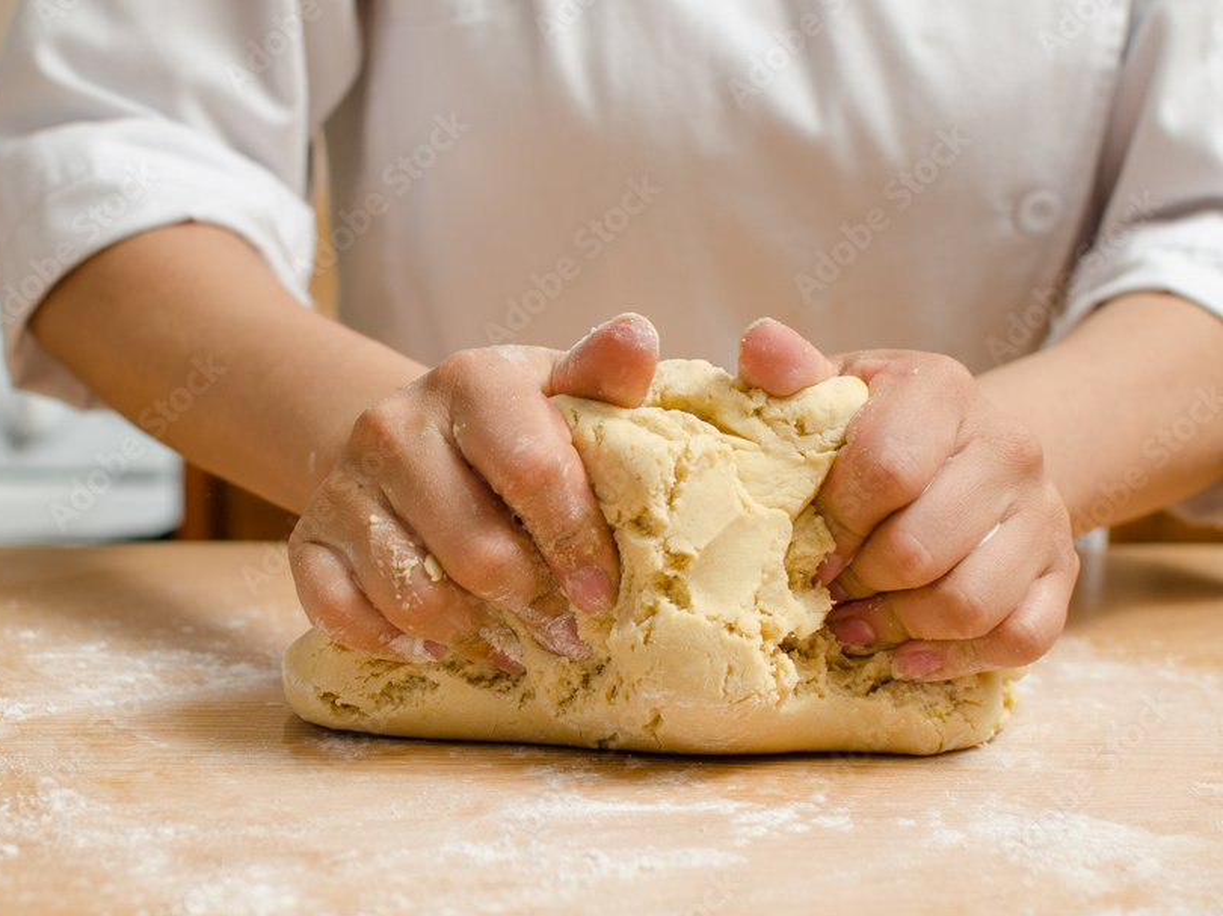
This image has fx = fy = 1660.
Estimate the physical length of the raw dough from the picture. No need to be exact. I'd guess 24 cm.
